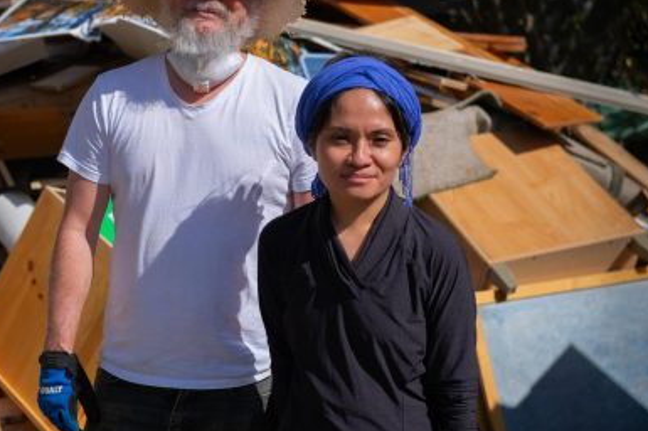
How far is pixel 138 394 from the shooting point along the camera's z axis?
257 cm

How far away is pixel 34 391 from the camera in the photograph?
460cm

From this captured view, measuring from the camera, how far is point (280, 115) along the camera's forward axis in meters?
2.58

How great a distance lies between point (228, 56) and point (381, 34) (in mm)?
3856

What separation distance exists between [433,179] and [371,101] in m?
2.73

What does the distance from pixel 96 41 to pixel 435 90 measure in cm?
180

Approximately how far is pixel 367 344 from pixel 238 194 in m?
0.51

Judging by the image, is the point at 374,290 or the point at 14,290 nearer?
the point at 374,290

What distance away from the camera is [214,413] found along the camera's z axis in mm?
2571

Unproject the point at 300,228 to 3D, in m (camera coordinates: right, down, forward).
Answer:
(-0.05, 0.03, 2.37)

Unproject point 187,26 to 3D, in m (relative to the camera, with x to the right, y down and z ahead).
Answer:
(-0.30, -0.42, 2.60)

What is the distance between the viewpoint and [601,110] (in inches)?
309

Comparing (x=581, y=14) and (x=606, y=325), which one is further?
(x=581, y=14)

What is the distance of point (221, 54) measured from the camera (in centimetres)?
257

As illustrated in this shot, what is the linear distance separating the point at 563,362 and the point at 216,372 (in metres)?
2.25

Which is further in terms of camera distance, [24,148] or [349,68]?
[24,148]

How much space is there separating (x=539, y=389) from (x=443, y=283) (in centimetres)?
232

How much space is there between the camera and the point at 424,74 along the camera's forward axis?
20.0 ft

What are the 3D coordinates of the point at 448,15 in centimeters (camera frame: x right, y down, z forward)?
(103, -165, 980)

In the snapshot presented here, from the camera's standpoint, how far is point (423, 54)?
603 cm

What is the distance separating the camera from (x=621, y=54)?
9.65 meters

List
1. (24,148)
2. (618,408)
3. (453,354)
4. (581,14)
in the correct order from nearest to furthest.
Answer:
(453,354), (618,408), (24,148), (581,14)

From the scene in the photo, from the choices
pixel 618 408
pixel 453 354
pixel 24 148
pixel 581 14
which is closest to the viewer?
pixel 453 354
